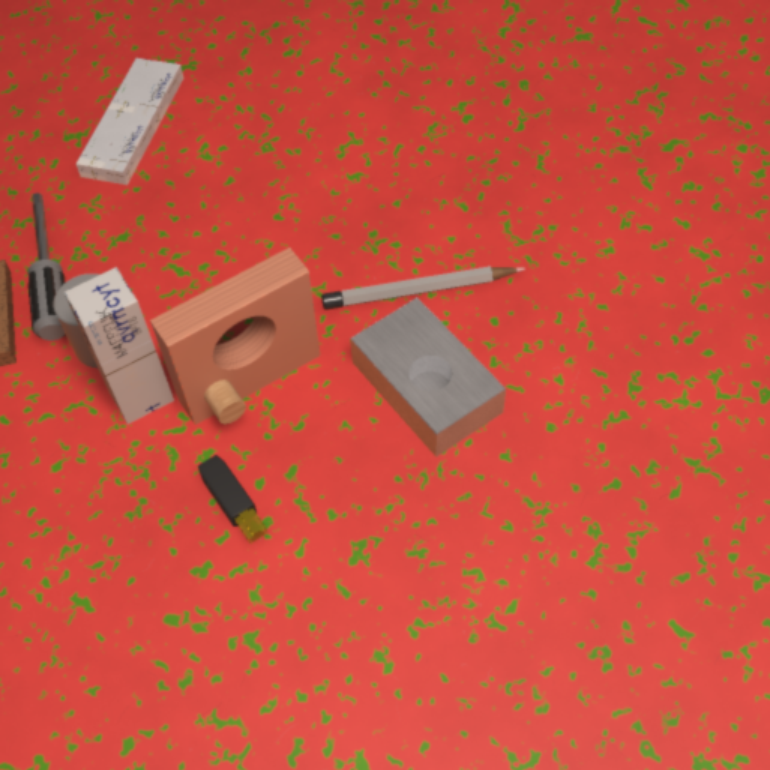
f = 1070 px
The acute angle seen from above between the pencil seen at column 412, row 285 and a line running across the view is 10 deg.
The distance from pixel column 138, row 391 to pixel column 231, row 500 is 9 centimeters.
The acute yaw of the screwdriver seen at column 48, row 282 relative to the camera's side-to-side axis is 76 deg.
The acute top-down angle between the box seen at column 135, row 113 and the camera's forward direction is 18 deg.
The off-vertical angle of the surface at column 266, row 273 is 90 deg.
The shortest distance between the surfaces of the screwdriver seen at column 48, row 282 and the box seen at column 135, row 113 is 3 centimeters.
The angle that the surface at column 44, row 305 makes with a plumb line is 84 deg.
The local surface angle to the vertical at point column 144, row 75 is 90 deg.
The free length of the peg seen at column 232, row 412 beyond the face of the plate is 2 centimeters.
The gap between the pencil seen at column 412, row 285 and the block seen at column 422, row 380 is 2 centimeters.
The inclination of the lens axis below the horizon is 57 deg.
